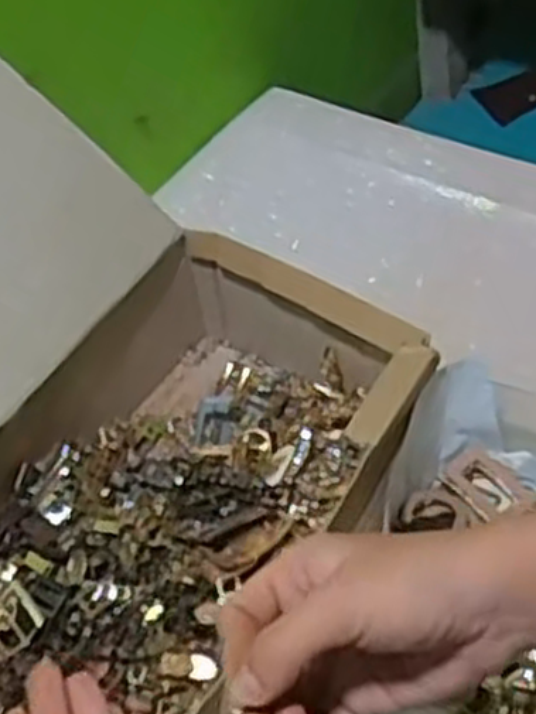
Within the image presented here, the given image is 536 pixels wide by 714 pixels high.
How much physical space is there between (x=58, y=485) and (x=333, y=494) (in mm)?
165

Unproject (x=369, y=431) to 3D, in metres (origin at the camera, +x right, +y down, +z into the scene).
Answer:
(0.055, 0.039, 0.553)

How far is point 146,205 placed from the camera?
2.189 feet

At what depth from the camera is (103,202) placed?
0.660 metres

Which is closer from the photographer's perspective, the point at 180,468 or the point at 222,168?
the point at 180,468

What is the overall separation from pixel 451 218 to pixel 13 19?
1.163 ft

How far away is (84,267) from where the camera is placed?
0.651 meters

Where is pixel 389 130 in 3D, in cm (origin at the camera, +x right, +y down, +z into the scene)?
(10.5, -19.5, 86.4)

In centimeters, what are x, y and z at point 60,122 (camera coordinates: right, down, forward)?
(-13.3, -15.0, 65.4)

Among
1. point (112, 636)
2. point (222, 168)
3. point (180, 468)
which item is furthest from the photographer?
point (222, 168)

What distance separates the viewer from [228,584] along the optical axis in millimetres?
575

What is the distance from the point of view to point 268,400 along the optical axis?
697 mm

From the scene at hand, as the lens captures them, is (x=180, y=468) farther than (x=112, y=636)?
Yes

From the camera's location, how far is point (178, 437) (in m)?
0.696

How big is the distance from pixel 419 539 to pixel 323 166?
0.518 meters

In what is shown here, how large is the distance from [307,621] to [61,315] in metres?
0.330

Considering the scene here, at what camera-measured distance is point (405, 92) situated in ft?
3.674

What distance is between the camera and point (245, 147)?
87.2 centimetres

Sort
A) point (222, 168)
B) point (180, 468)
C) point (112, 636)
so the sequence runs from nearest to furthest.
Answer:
point (112, 636) < point (180, 468) < point (222, 168)

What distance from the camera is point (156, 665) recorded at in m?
0.560

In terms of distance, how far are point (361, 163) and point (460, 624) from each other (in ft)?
1.777

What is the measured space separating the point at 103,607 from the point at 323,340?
20.4 cm
